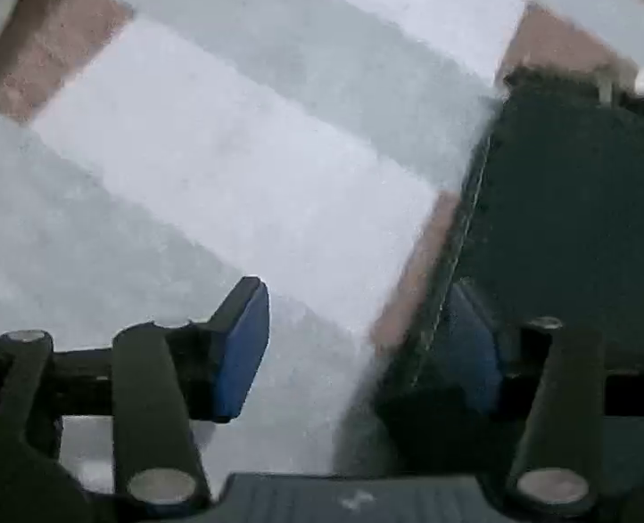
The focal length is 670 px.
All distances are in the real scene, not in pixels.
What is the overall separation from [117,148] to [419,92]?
0.122 m

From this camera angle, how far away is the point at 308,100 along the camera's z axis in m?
0.247

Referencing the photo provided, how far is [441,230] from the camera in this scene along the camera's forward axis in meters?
0.241

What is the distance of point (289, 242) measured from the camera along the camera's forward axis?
223 mm

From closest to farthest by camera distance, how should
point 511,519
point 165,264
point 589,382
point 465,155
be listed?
point 511,519, point 589,382, point 165,264, point 465,155

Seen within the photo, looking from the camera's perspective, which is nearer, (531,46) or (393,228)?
(393,228)

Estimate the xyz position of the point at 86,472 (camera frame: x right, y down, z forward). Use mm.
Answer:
(-66, 61, 174)

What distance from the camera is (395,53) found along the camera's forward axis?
0.267 m

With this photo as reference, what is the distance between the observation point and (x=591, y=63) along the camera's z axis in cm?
29.9

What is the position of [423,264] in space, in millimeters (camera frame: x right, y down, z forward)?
(35, 1, 233)

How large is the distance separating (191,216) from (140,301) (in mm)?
34

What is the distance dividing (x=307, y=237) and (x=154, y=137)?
0.063 metres

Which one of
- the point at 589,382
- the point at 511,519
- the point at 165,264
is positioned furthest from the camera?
the point at 165,264

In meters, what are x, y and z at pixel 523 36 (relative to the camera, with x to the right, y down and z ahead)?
(0.095, -0.104, 0.293)

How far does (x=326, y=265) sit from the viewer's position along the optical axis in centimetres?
22.4

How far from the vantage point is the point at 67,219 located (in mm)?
204

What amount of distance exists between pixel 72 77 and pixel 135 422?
0.595 feet

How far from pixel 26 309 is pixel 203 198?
0.230 feet

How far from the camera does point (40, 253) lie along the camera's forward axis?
7.77 inches

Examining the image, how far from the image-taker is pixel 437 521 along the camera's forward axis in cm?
6.1

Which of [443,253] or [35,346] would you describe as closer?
[35,346]

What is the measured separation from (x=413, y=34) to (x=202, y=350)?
0.208 metres

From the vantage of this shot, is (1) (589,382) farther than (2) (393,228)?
No
